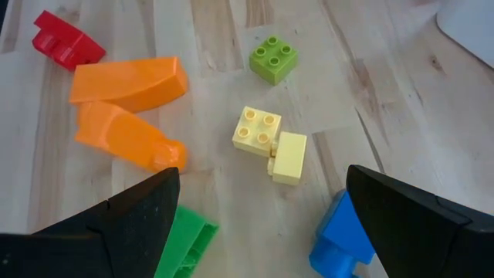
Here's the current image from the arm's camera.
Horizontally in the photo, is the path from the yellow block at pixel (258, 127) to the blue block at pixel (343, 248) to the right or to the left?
Right
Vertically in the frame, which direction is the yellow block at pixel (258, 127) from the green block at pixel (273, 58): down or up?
Down
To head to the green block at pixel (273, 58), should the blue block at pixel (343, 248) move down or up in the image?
Up
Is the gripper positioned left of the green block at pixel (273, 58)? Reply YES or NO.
YES
